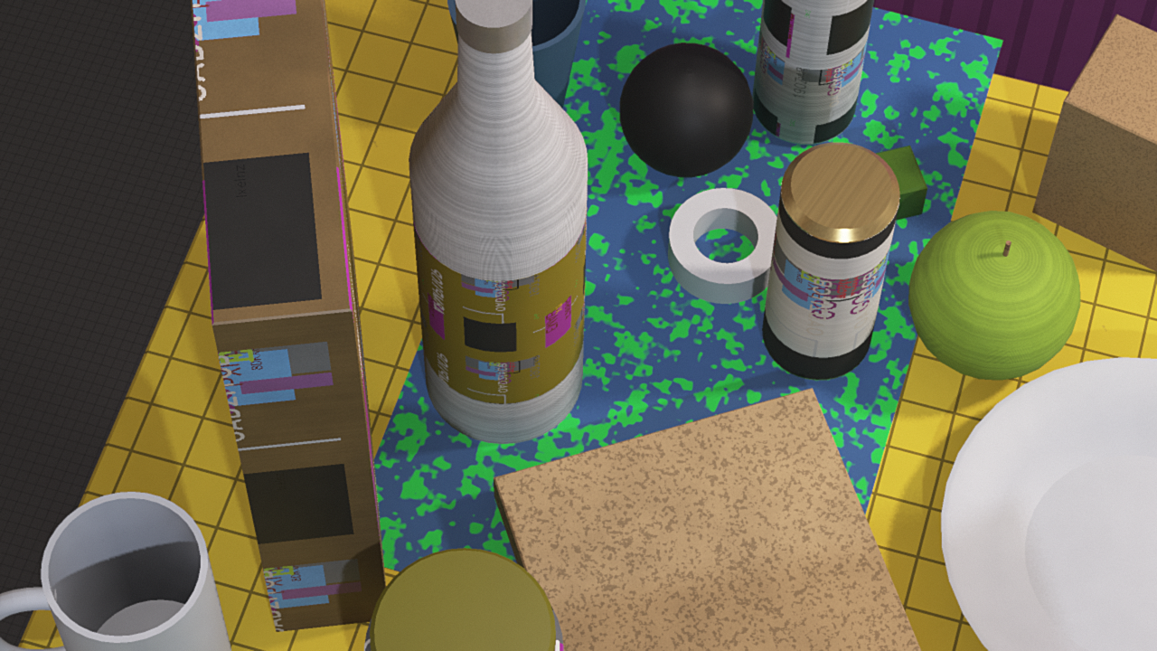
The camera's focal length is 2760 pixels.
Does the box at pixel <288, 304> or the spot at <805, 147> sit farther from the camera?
the spot at <805, 147>
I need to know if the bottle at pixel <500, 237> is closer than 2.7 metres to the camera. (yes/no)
yes
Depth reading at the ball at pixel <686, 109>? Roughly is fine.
1.3 metres
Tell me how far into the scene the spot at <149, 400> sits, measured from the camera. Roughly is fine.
1.3 metres
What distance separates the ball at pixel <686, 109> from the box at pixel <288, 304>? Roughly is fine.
0.4 metres
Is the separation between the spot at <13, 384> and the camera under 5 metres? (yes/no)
yes
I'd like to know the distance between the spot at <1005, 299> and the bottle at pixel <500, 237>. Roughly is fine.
0.3 metres
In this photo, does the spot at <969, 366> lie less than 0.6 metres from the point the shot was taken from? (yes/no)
no
